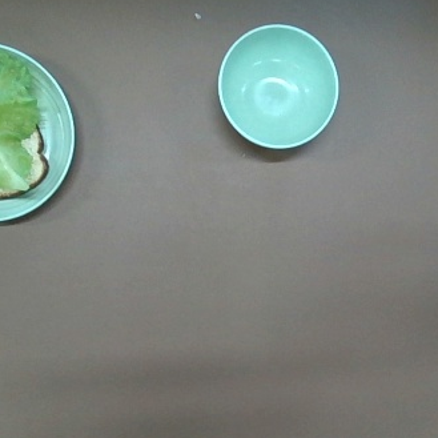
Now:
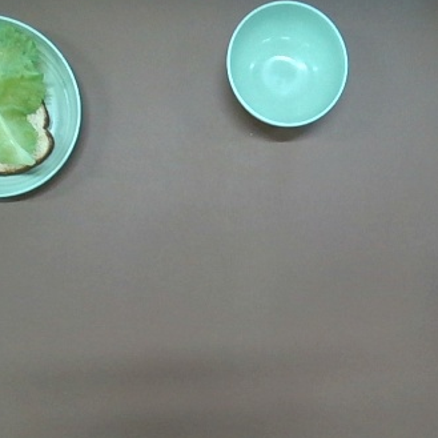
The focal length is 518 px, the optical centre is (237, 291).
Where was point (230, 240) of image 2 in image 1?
[225, 260]
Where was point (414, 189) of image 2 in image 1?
[407, 207]
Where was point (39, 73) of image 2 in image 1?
[32, 99]
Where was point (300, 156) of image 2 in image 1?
[293, 176]
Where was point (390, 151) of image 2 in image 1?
[383, 169]
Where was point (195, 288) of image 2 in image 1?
[189, 308]
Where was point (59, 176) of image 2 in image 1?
[54, 199]
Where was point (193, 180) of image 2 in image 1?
[187, 201]
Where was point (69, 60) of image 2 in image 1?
[62, 85]
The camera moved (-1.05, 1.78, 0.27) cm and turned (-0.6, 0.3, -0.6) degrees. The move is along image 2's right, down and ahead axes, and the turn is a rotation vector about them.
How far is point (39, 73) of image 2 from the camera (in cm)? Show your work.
Match in image 1: (32, 99)
Lens distortion: small
Corrected for the turn = (32, 99) rotated by (0.6, -0.3, 0.6) degrees = (30, 90)
Shift in y = 90 - 73 = 17 px
Pixels from centre = 90 - 291 = -201 px
Depth = (focal length × move down - pixels from centre × move ahead) / shift = (518 × 1.78 - (-201) × 0.27) / 17 = (922.04 - (-54.27)) / 17 = 976.31 / 17 = 57.4 cm
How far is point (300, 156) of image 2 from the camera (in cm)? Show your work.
Match in image 1: (293, 176)
Lens distortion: small
Corrected for the turn = (293, 176) rotated by (0.6, -0.3, 0.6) degrees = (292, 171)
Shift in y = 171 - 156 = 15 px
Pixels from centre = 171 - 291 = -120 px
Depth = (focal length × move down - pixels from centre × move ahead) / shift = (518 × 1.78 - (-120) × 0.27) / 15 = (922.04 - (-32.4)) / 15 = 954.44 / 15 = 63.6 cm
